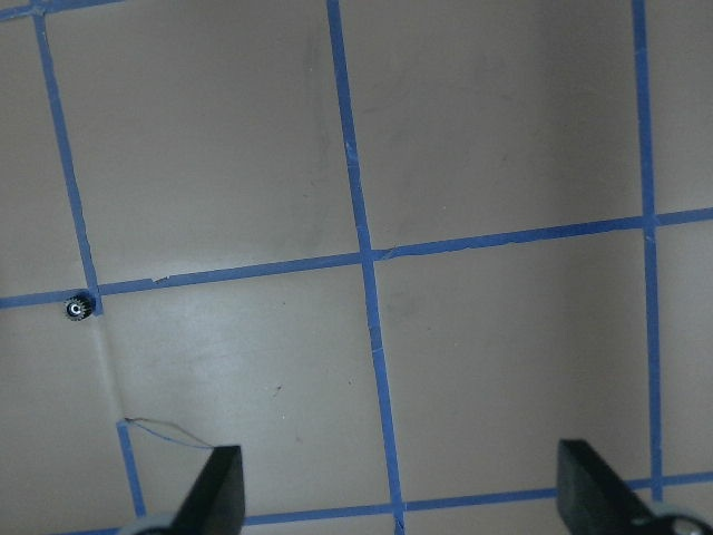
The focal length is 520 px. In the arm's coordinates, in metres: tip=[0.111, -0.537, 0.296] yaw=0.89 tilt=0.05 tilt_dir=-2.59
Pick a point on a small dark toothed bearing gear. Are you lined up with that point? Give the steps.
Small dark toothed bearing gear: at (78, 307)
Spot straight below the gripper: (388, 301)
Gap right in the image ≈ -0.273 m
Gap up in the image ≈ 0.000 m
Image right, in the arm's axes = (cos(yaw), sin(yaw)) = (cos(0.89), sin(0.89)) = (0.629, 0.777)
Image up, in the arm's axes = (-sin(yaw), cos(yaw)) = (-0.777, 0.629)
Move = gap right * image right + gap up * image up = -0.273 * (0.629, 0.777) + 0.000 * (-0.777, 0.629) = (-0.172, -0.212) m
Target = tip + move = (0.111, -0.537) + (-0.172, -0.212) = (-0.061, -0.749) m
Length of the move = sqrt((-0.172)^2 + (-0.212)^2) = 0.273 m
Lined up (within 0.02 m)? 0.273 >= 0.02, so no
